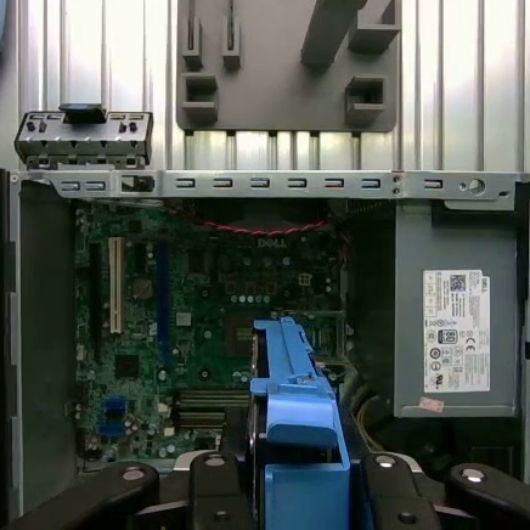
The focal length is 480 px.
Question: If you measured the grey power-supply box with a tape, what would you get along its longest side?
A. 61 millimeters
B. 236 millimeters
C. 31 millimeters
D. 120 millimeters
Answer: D

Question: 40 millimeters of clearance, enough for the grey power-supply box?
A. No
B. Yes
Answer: A

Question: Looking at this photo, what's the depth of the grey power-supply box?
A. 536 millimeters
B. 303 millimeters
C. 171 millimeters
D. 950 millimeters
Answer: B

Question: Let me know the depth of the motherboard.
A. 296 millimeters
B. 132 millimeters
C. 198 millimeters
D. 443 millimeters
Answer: D

